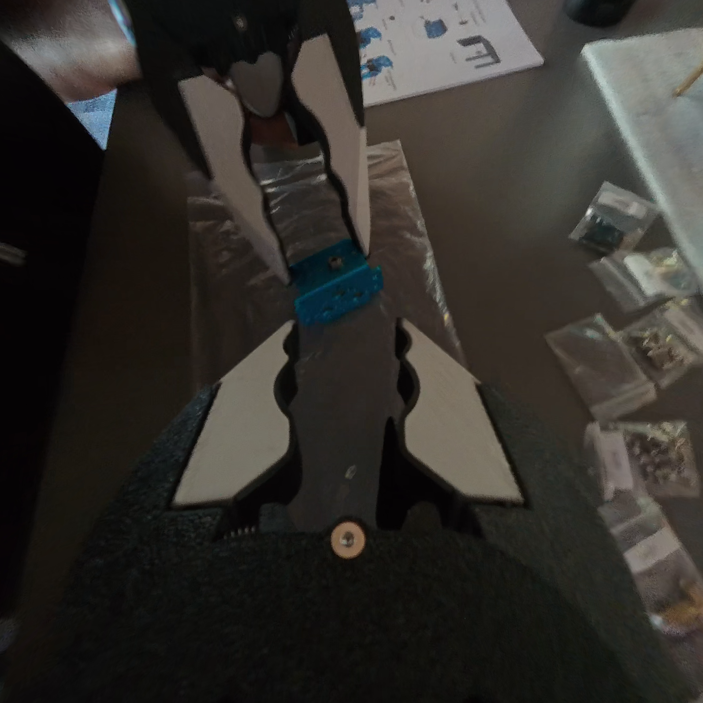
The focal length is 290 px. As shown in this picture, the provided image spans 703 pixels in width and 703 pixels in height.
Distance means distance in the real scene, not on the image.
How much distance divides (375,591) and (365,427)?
0.137m

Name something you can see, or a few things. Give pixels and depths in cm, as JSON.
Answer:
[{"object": "grey slab", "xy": [646, 114], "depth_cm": 23.0}, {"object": "bracket", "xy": [334, 291], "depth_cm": 17.8}, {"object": "printed sheet", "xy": [437, 38], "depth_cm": 27.2}]

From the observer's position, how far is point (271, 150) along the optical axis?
0.811 ft

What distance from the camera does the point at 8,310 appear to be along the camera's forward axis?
176 millimetres

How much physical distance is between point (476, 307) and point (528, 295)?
0.119ft

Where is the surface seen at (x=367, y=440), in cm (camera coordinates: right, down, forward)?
(1.0, 5.4, 17.9)

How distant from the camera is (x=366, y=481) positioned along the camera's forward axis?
173 mm

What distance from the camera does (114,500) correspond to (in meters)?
0.062

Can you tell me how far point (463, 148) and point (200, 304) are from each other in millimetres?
238

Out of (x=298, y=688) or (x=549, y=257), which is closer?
(x=298, y=688)

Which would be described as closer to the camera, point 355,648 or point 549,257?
point 355,648

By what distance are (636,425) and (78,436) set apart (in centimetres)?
34.2

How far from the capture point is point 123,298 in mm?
216

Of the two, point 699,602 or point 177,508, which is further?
point 699,602

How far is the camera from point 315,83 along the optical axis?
14.2cm

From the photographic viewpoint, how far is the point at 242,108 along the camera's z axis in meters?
0.141

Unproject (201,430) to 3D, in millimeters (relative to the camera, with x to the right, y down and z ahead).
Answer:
(-39, 21, 77)

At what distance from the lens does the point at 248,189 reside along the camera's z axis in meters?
0.151
